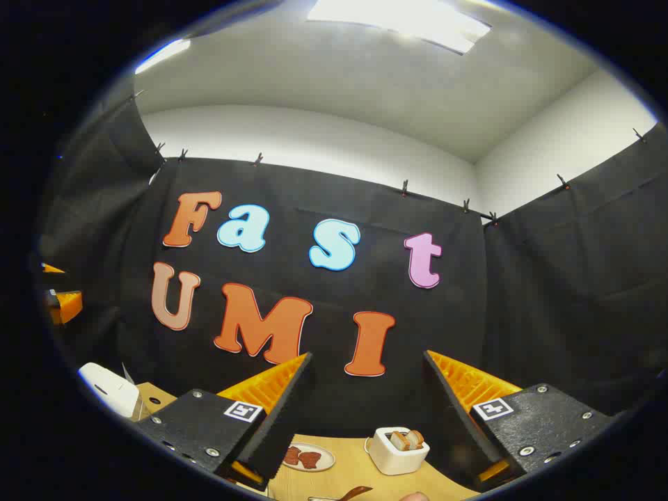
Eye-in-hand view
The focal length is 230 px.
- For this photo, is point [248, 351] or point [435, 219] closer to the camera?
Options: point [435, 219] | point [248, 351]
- point [248, 351]
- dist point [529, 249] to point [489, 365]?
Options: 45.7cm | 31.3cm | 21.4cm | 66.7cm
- 66.7cm
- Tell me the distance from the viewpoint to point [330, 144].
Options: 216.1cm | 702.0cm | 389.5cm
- 216.1cm
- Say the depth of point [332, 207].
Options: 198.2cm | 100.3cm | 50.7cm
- 100.3cm
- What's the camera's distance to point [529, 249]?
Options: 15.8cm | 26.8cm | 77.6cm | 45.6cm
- 77.6cm
